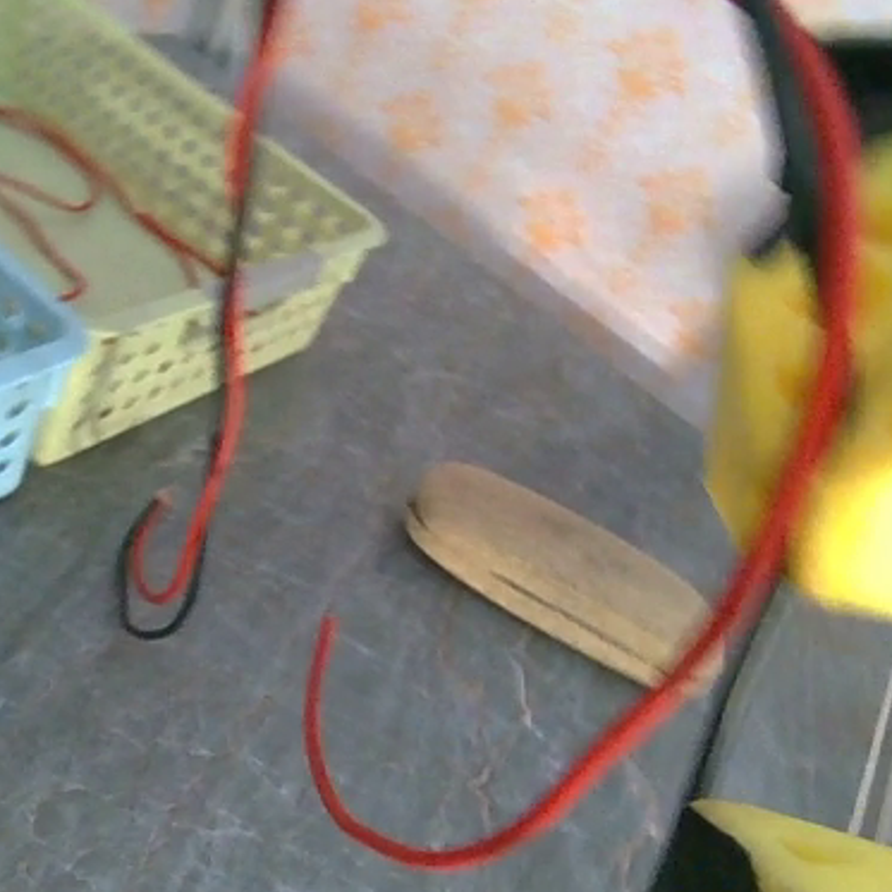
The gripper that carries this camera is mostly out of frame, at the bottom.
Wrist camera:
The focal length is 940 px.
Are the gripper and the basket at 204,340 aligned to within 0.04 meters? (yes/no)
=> no
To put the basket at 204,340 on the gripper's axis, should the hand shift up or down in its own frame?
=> down
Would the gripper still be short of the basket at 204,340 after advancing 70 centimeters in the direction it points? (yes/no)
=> no
